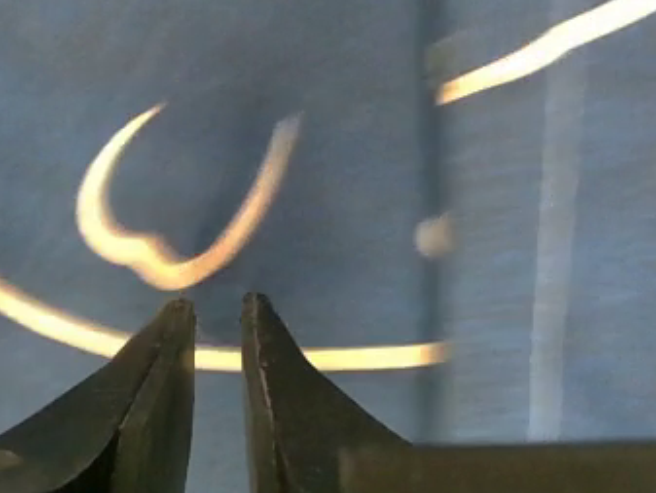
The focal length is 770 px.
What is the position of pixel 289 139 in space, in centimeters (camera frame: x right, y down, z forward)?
(-0.8, -2.0, 14.4)

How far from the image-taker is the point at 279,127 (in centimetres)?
14.4

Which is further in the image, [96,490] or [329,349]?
[329,349]

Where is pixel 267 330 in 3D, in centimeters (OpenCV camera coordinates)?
(-0.9, 1.3, 11.9)

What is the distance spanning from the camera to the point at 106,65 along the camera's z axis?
14.6 cm

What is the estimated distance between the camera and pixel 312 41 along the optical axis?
138 mm

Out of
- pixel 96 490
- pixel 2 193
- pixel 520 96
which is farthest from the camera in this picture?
pixel 2 193

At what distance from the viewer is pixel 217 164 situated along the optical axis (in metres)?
0.148

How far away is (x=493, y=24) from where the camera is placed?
13.2cm

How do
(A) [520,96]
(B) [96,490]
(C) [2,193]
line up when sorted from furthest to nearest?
(C) [2,193]
(A) [520,96]
(B) [96,490]

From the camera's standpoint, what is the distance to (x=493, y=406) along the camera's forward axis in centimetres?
15.2

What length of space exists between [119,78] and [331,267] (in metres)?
0.055

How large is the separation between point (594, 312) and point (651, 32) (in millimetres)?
49

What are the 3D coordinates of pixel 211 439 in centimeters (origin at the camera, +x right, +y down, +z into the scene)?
(-2.6, 4.2, 16.7)

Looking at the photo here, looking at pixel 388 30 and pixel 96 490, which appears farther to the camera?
pixel 388 30

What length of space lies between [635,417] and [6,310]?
0.429 ft

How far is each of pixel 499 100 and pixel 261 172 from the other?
0.148 ft

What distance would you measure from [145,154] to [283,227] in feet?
0.102

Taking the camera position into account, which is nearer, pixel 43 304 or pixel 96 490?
pixel 96 490

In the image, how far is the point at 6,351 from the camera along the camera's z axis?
171 mm

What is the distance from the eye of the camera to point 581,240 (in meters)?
0.140

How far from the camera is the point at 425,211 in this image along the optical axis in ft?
0.472

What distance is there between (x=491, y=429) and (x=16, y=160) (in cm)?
11.1
